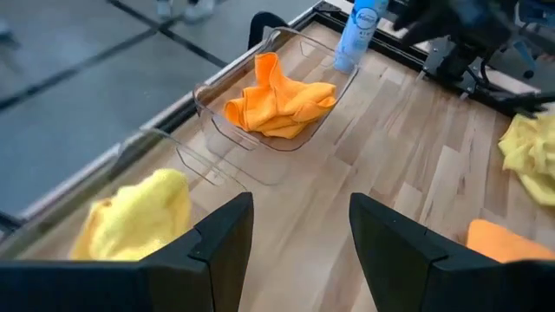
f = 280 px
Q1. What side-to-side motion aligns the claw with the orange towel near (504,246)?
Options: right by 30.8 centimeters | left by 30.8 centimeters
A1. right by 30.8 centimeters

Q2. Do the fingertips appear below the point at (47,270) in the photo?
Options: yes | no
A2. no

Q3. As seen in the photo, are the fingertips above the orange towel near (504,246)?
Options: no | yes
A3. yes

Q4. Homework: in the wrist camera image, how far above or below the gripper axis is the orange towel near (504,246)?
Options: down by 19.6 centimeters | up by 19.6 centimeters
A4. down by 19.6 centimeters

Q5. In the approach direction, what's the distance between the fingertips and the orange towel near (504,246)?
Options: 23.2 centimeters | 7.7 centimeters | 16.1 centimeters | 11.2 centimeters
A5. 23.2 centimeters

